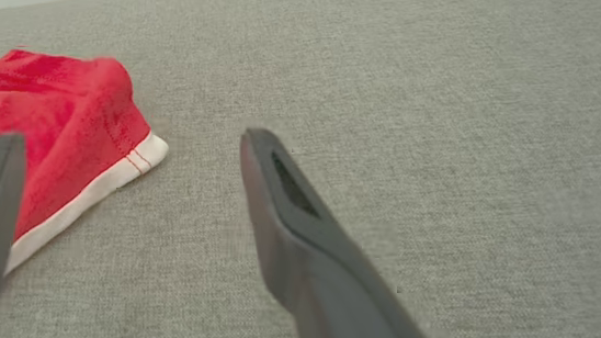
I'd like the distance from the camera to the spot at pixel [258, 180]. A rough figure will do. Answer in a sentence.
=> The distance between the lens and the spot at pixel [258, 180] is 10 centimeters.
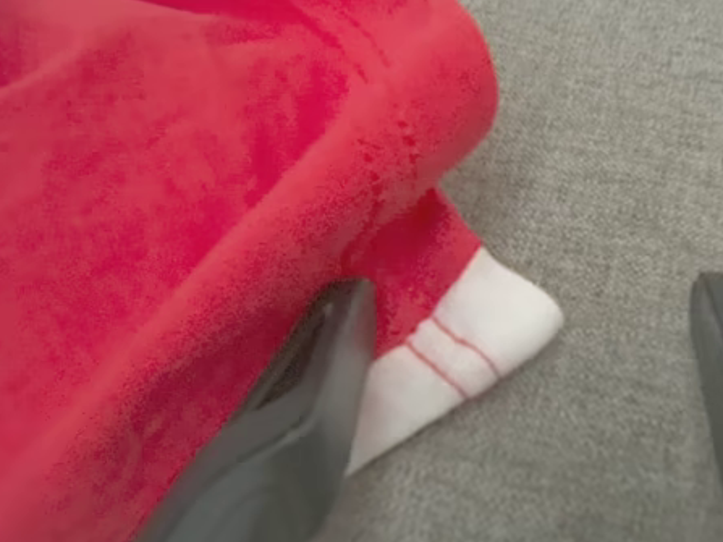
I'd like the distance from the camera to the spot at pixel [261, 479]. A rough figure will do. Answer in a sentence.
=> The distance between the lens and the spot at pixel [261, 479] is 8 centimeters.
